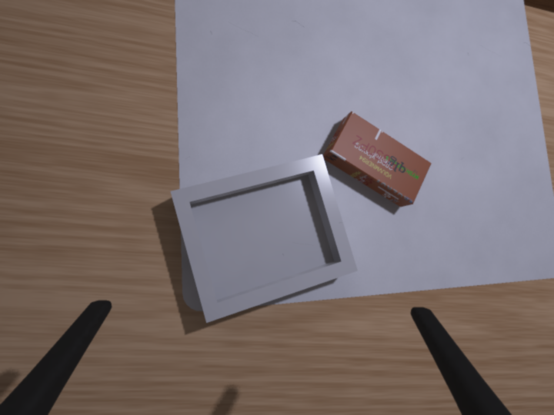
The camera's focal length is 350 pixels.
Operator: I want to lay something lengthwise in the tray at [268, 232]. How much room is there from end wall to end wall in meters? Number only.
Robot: 0.078
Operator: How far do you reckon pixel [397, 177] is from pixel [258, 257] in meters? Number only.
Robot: 0.108
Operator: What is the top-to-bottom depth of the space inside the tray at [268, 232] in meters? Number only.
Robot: 0.012
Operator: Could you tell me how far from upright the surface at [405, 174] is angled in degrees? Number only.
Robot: 90
